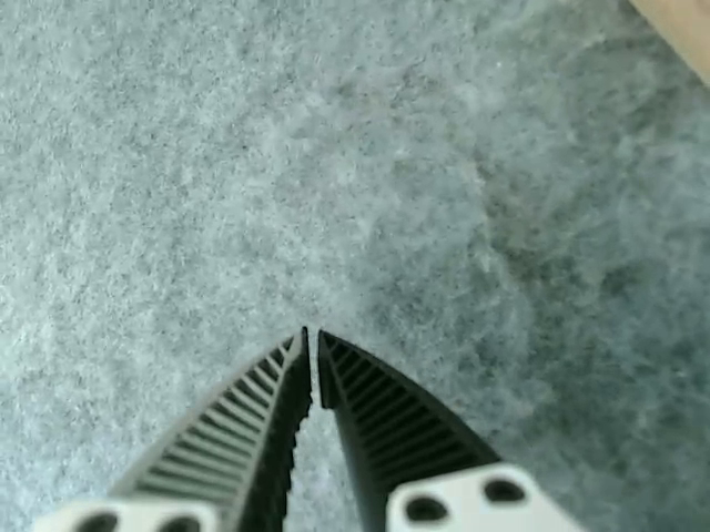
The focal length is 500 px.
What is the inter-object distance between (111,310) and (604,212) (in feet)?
0.537

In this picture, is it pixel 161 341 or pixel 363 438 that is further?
pixel 161 341

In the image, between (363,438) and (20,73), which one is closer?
(363,438)

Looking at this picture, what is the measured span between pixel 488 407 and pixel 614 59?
9.7cm

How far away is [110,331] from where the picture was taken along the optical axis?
18.3 cm

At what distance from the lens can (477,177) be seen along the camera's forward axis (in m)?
0.140

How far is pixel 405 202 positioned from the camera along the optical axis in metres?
0.146

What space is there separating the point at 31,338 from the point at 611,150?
21.2 centimetres

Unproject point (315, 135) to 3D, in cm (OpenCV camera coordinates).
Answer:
(-1.0, -4.0, 15.9)

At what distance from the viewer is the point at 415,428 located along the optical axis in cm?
9.2

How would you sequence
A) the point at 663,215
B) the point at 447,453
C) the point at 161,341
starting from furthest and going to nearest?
1. the point at 161,341
2. the point at 663,215
3. the point at 447,453

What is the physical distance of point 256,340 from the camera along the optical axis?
0.520ft

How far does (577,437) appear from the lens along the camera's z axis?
0.127 m

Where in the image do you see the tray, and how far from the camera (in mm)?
[676, 33], 123 mm

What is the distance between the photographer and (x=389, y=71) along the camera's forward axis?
0.152 metres

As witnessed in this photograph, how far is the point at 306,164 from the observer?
159 millimetres

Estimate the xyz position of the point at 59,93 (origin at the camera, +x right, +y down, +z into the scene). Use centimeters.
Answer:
(-11.8, -6.9, 20.8)

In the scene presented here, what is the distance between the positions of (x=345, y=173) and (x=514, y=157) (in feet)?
0.160
